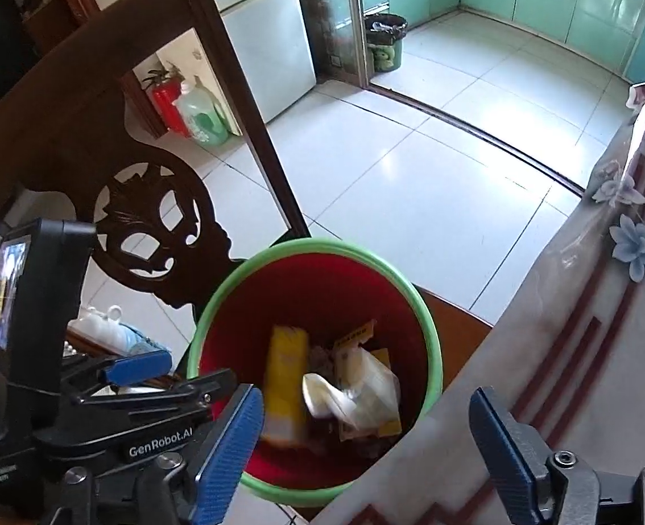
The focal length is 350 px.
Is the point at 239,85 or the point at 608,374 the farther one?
the point at 239,85

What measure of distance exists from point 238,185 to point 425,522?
1396mm

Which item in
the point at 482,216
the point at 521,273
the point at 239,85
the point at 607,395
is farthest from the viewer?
the point at 482,216

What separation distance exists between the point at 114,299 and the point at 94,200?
3.667 ft

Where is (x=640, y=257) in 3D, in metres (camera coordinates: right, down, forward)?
(0.263, -0.012, 0.201)

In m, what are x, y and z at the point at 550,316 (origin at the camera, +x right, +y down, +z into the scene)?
(0.156, 0.035, 0.201)

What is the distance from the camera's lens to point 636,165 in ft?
0.800

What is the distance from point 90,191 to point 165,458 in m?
0.351

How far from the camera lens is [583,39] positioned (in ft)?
4.820

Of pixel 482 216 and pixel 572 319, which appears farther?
pixel 482 216

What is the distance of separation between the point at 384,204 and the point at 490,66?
1.203 m

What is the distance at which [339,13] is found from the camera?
131.3cm

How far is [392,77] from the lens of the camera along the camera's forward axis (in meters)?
1.603

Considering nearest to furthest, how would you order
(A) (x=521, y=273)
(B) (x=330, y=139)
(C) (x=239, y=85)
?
(C) (x=239, y=85), (A) (x=521, y=273), (B) (x=330, y=139)

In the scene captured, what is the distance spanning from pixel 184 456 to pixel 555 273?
10.33 inches

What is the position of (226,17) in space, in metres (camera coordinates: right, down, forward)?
(-0.390, -0.929, 1.052)

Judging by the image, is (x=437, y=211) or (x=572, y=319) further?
(x=437, y=211)

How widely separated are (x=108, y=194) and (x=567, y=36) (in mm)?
2669

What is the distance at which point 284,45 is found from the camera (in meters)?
1.333

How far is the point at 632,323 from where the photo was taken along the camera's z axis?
0.180 m

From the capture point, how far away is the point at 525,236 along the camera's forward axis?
103.8 cm

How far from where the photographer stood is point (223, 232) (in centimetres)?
48.3

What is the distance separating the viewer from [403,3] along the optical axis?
65.29 inches
